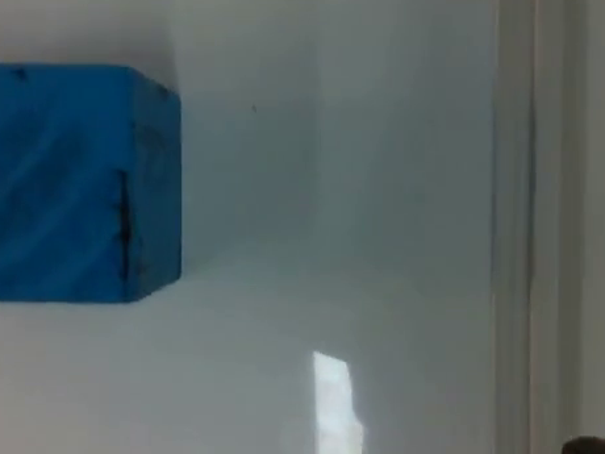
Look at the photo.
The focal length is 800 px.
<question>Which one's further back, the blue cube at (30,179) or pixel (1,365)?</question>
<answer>pixel (1,365)</answer>
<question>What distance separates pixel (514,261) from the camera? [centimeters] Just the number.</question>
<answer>21.3</answer>
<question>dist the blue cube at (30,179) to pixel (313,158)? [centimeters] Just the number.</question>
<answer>7.6</answer>
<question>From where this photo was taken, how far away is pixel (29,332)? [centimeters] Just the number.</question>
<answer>22.0</answer>
